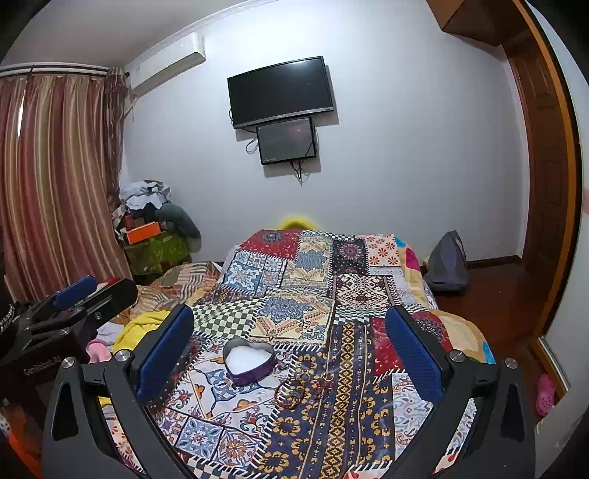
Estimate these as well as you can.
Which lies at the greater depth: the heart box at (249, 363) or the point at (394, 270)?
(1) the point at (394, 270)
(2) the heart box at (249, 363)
1
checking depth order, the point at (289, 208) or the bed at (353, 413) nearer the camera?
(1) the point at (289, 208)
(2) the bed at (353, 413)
2
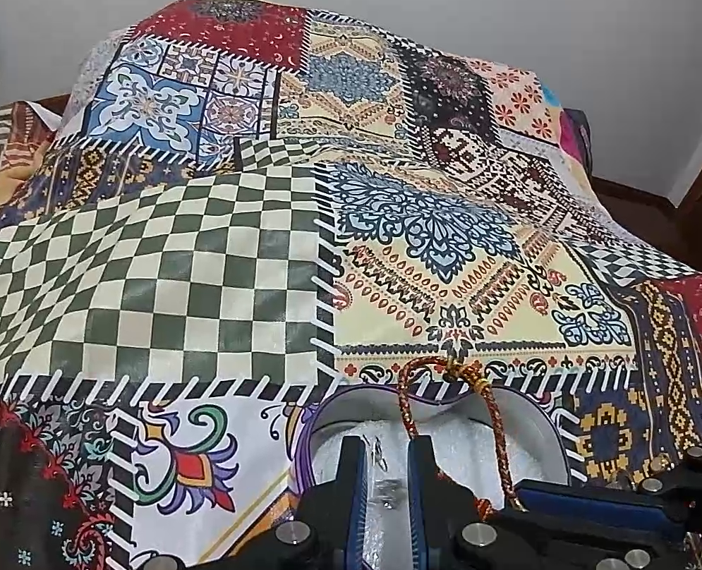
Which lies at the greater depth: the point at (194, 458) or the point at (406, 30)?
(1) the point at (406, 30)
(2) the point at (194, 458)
1
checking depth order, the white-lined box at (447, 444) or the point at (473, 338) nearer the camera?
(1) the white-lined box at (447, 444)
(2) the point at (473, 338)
1
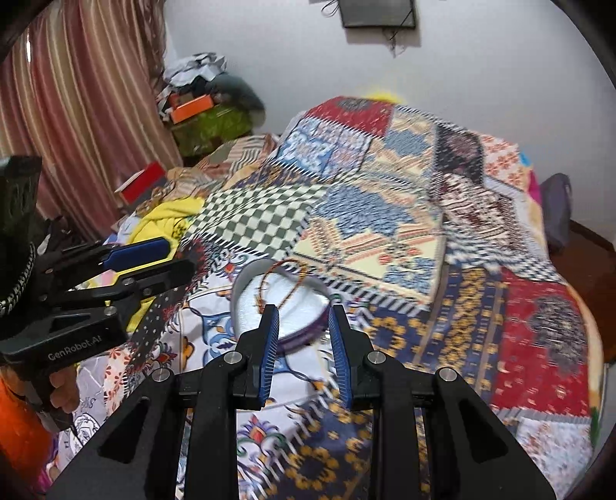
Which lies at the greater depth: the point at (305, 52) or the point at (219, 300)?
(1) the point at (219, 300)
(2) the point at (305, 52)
2
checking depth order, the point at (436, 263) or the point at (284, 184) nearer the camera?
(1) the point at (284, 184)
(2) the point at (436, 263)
2
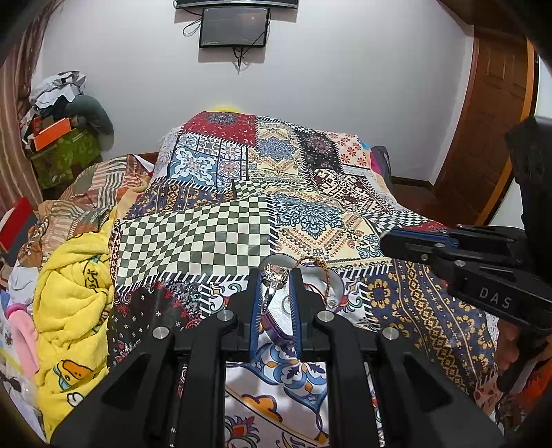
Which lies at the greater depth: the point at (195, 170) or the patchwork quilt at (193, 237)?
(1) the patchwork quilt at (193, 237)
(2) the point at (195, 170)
2
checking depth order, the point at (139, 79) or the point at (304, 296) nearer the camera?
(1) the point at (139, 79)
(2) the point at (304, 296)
2
